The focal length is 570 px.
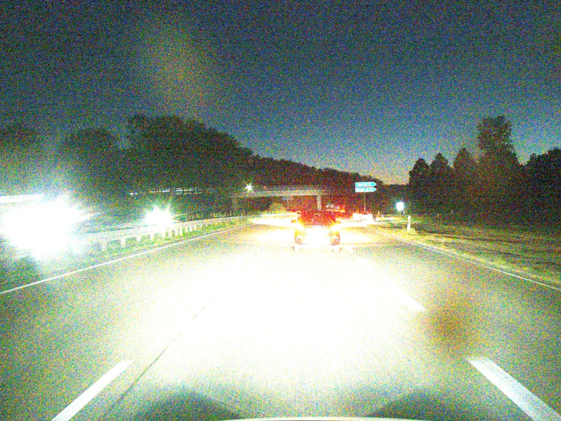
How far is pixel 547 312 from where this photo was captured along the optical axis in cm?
862

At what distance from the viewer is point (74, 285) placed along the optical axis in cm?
1122

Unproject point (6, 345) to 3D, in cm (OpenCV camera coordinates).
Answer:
(-304, 142, 641)

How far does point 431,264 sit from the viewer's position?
1625 cm

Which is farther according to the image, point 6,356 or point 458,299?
point 458,299

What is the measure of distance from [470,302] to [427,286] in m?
2.01

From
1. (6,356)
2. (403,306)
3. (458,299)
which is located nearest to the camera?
(6,356)

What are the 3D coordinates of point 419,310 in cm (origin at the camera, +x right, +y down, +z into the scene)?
(218, 149, 880)

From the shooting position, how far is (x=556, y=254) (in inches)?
731

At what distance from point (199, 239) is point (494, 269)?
53.8 feet

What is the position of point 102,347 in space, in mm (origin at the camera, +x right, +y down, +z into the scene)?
(-1967, 1443, 6349)

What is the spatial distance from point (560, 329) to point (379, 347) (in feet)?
9.01

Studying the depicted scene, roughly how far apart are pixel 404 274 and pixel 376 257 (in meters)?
4.62

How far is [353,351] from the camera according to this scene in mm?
6242

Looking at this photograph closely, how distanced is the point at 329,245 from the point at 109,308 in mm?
10883

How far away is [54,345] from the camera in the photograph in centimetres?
646

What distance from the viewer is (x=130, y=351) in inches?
244

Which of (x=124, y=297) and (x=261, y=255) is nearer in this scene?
(x=124, y=297)

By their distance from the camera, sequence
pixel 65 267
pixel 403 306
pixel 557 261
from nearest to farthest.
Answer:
pixel 403 306, pixel 65 267, pixel 557 261

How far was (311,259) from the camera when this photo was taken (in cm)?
1765

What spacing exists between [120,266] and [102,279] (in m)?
2.79

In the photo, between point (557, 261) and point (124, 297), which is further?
point (557, 261)

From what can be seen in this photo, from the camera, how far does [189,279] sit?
1234cm
